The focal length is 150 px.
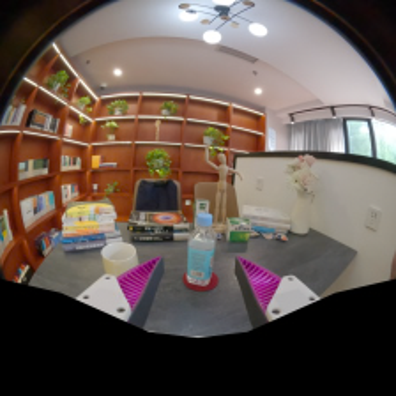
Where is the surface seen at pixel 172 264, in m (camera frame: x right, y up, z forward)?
(-0.074, -0.185, 0.395)

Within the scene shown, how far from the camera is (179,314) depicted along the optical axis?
22.7cm

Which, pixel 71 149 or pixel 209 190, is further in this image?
pixel 71 149

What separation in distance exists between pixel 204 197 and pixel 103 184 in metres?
2.064

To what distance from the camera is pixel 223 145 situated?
264.8cm

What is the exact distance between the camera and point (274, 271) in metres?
0.362

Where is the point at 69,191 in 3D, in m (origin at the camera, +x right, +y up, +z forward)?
(-1.958, 0.081, 1.710)

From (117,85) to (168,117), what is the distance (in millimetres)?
1167

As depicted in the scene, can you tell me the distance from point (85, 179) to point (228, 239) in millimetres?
2734

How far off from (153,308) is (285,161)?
106.0cm

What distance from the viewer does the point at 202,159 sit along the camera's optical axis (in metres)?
2.678

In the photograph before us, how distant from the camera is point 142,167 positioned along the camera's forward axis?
244.3 centimetres

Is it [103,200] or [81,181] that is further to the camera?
[81,181]

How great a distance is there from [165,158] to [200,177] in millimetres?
738

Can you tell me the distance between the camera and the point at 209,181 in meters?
2.776

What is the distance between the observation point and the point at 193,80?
6.291ft

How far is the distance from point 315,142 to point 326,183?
229.2cm

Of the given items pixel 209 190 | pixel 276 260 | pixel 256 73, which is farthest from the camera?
pixel 256 73

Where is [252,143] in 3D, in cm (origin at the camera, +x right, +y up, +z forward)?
(107.4, 107.8, 288.4)

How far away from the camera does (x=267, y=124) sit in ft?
8.688

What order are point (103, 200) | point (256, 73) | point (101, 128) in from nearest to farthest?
point (103, 200)
point (256, 73)
point (101, 128)

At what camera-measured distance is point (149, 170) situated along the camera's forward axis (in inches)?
88.38

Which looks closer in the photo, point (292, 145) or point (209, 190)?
point (209, 190)
